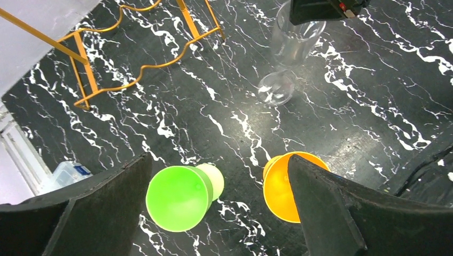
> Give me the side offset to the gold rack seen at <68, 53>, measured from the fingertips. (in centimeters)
28.8 left
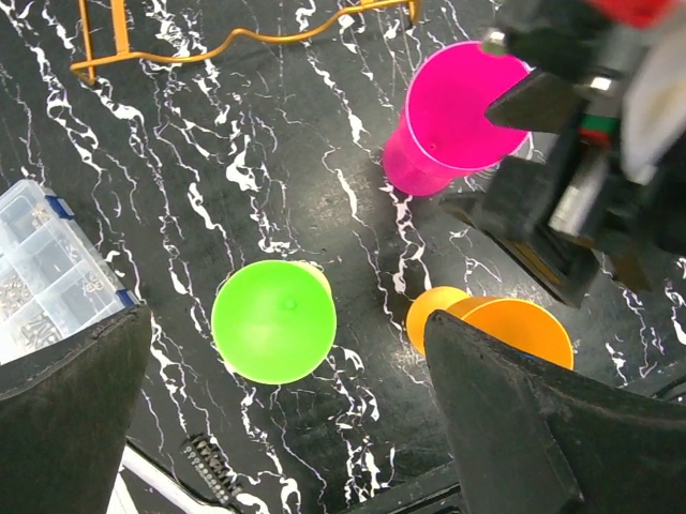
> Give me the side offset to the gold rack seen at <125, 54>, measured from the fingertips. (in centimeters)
15.4 left
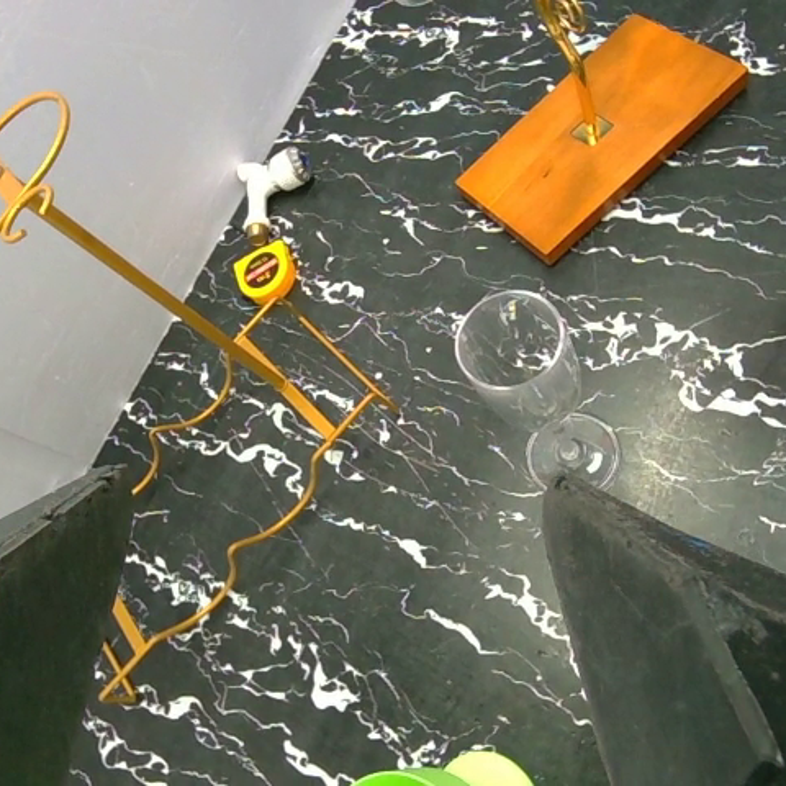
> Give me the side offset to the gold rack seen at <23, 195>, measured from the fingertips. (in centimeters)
15.6 left
